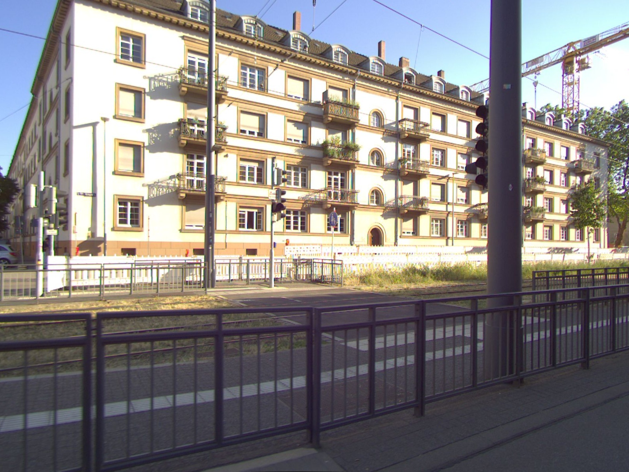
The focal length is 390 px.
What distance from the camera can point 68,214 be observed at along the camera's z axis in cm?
2136

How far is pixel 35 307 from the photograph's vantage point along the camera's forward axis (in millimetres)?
8696

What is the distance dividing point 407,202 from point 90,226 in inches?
982

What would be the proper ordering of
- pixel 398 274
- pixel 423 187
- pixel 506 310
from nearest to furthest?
pixel 506 310 < pixel 398 274 < pixel 423 187

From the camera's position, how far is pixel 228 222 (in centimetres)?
2595

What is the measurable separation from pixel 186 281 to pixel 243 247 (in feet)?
43.2

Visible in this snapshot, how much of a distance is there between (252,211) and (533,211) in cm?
3358

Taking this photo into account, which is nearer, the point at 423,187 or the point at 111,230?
the point at 111,230

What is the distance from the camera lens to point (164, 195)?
23.7 meters

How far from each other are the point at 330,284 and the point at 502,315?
990 centimetres

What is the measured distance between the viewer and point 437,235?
121 feet

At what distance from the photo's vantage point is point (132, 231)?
74.7 ft

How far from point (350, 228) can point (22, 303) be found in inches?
965

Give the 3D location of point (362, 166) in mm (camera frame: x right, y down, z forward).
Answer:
(3903, -5504, 32033)

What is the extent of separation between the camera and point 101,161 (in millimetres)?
21915

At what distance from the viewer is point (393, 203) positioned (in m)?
33.9

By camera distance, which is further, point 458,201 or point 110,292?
point 458,201

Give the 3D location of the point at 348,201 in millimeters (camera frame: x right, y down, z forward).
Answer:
(2606, -2543, 30459)

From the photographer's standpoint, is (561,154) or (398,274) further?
(561,154)

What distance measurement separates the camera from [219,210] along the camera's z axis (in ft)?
83.9

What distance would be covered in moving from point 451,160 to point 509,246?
36.1 metres

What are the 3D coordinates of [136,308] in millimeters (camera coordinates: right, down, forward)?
(-4165, 1622, 8885)

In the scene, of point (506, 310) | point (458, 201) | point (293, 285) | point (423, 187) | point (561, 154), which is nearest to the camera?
point (506, 310)
